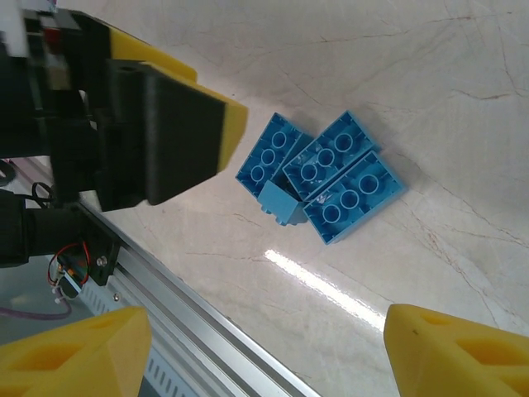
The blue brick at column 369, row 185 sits 21 cm from the camera.
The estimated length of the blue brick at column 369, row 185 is 6 cm.
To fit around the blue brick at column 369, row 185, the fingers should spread 3 cm.
